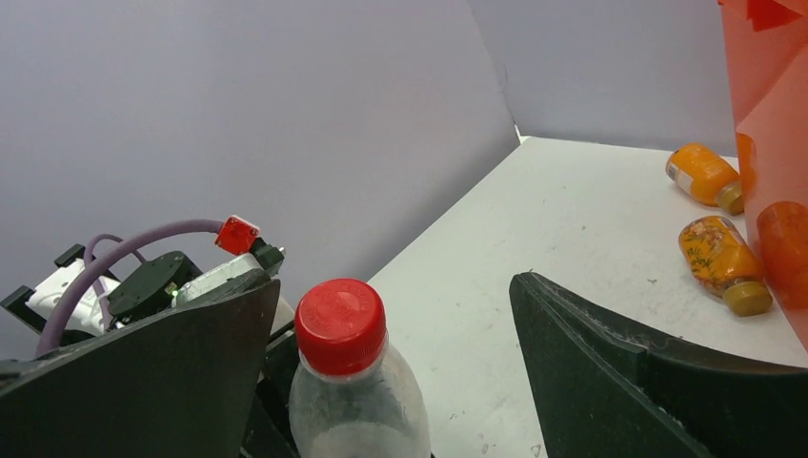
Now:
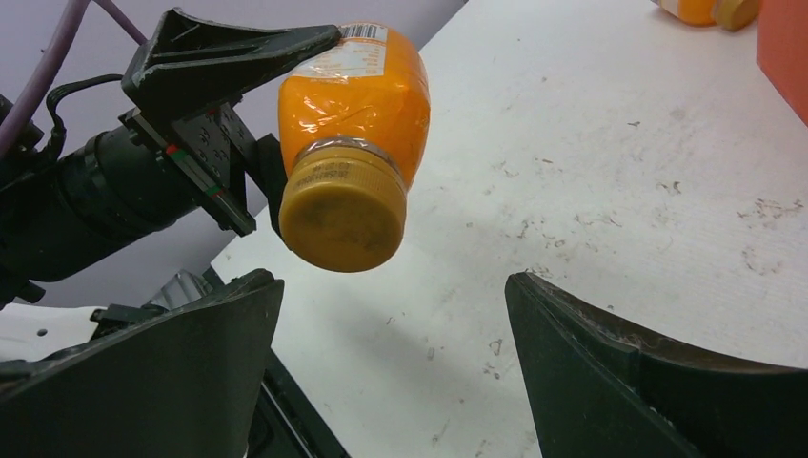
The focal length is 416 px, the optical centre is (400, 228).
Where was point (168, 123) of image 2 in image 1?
moved
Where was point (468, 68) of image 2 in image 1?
[521, 204]
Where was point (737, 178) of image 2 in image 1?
[726, 341]
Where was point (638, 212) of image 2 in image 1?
hidden
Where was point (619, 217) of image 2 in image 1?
hidden
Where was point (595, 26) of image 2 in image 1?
[627, 187]
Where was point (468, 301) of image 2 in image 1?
[516, 409]
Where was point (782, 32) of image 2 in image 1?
[758, 237]
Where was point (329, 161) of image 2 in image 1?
moved
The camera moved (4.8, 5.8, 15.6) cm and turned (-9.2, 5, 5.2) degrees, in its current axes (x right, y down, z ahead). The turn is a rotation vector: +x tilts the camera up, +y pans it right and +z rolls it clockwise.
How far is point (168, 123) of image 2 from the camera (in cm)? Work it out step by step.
Match in image 1: it moved, so can't triangulate
Depth by eye ≈ 17.0 cm
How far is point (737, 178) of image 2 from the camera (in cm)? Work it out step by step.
Match in image 1: (726, 341)
Lens distortion: small
Corrected for the turn = (726, 341) rotated by (9.2, -5, -5.2) degrees = (670, 242)
Disparity in x = 670 - 737 = -67 px
Pixels from centre = 670 - 400 = 270 px
Depth = (focal length · move right - pixels from centre · move ahead) / disparity = (416 · 4.8 - 270 · 15.6) / (-67) = (1996.8 - 4212) / (-67) = -2215.2 / (-67) = 33.1 cm
